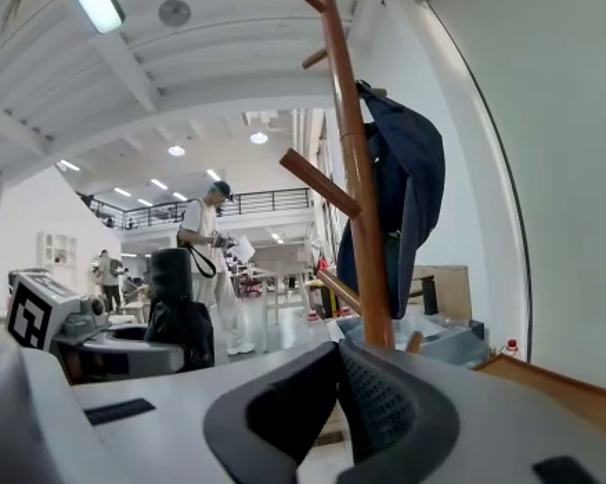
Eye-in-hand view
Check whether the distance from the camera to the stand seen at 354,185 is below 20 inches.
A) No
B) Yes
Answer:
B) Yes
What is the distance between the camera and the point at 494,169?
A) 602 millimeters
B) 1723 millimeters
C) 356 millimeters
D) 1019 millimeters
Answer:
A) 602 millimeters
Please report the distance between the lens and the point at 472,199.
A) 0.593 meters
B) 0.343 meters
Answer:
A) 0.593 meters
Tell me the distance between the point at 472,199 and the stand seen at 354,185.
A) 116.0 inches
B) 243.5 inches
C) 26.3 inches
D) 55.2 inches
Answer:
C) 26.3 inches
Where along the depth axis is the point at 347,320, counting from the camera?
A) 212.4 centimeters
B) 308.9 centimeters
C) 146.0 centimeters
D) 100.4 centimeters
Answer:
D) 100.4 centimeters
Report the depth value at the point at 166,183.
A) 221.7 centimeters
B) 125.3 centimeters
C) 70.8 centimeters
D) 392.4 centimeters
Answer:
D) 392.4 centimeters
